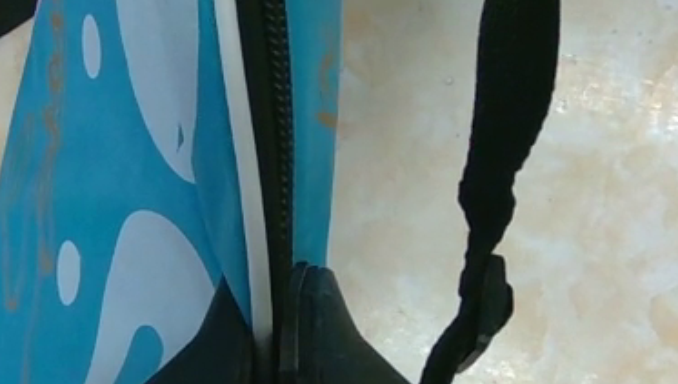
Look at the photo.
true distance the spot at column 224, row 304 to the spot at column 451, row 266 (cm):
20
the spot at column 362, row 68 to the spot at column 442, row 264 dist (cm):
8
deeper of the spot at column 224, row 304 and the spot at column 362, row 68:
spot at column 362, row 68
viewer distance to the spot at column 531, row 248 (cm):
30
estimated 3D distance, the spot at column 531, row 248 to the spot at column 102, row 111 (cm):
18
